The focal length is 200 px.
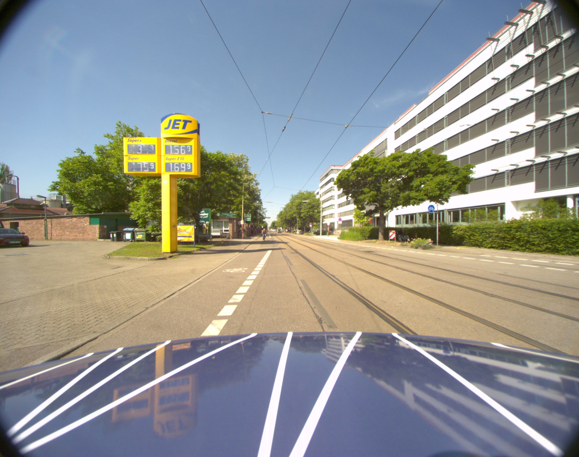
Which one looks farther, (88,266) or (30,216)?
(30,216)

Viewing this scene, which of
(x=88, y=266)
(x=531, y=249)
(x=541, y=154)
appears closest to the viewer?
(x=88, y=266)

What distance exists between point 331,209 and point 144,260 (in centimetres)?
6435

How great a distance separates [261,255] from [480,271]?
35.0 feet

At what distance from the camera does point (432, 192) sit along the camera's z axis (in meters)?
14.5

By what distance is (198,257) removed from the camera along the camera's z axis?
11974 millimetres

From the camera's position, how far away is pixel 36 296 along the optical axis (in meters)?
5.17

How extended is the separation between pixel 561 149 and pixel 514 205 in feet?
17.7

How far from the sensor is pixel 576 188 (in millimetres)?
15501

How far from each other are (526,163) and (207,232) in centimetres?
2957

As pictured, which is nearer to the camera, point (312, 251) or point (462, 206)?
point (312, 251)

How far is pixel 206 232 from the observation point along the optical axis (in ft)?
59.7

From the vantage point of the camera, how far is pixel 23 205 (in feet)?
111

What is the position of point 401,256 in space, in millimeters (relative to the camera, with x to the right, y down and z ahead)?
(6392, 1512, 11757)

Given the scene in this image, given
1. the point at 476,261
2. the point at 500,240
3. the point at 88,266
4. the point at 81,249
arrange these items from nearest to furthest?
the point at 88,266, the point at 476,261, the point at 500,240, the point at 81,249

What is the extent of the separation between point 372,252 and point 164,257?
13.1 metres

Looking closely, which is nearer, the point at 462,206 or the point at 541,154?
the point at 541,154

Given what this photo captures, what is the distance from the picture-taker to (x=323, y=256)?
493 inches

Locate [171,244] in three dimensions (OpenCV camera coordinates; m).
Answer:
(-6.83, 0.81, 11.67)

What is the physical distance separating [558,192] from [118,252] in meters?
32.7

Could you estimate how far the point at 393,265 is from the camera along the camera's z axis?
9.14 meters

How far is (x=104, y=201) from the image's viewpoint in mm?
30729

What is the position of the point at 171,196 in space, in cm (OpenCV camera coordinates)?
(-683, -196, 1164)
